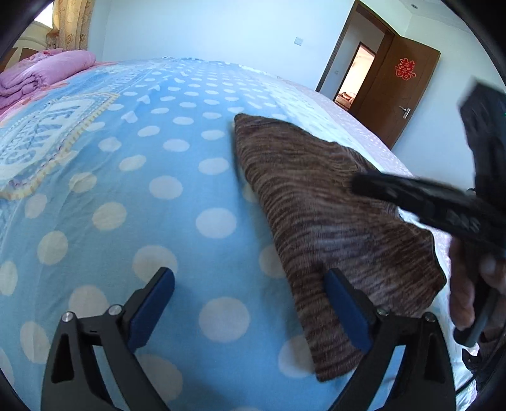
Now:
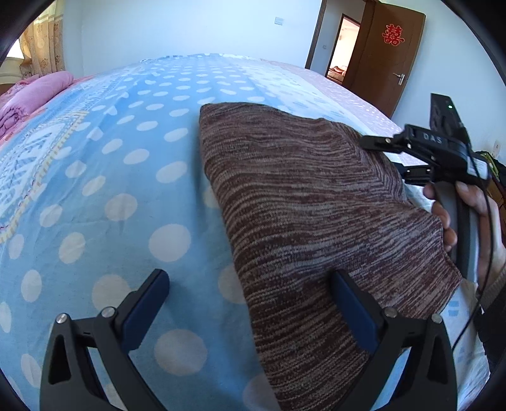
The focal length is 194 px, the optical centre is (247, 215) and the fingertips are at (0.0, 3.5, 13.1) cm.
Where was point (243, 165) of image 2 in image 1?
[279, 172]
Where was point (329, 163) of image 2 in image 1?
[341, 178]
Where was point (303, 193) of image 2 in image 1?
[324, 194]
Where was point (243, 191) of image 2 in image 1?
[283, 188]
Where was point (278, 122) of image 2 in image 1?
[302, 140]
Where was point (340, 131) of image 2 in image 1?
[349, 155]
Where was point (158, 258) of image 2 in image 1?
[205, 235]
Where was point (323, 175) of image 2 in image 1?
[337, 185]
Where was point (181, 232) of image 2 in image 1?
[227, 216]
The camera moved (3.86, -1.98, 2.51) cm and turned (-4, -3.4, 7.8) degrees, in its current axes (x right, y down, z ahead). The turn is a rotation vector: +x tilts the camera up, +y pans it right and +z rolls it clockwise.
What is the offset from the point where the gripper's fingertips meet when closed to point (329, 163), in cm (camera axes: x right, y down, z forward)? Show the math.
Same point in image 1: (341, 178)
Lens distortion: too large to triangulate
Estimated depth: about 15.9 cm
Right of the camera: about 7.4 cm
Down from the camera: about -4.7 cm
Offset = (right, down, depth) - fingertips = (7.4, -4.7, 15.9) - (0.0, 3.5, 13.1) = (7.4, -8.2, 2.8) cm
Between the fingers? no
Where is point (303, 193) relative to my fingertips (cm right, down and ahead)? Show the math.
Same point in image 1: (324, 194)
Lens distortion: too large to triangulate
Estimated depth: about 12.4 cm
Right of the camera: about 3.7 cm
Down from the camera: about -1.5 cm
Offset = (right, down, depth) - fingertips = (3.7, -1.5, 12.4) - (0.0, 3.5, 13.1) = (3.7, -5.0, -0.7) cm
Between the fingers? no
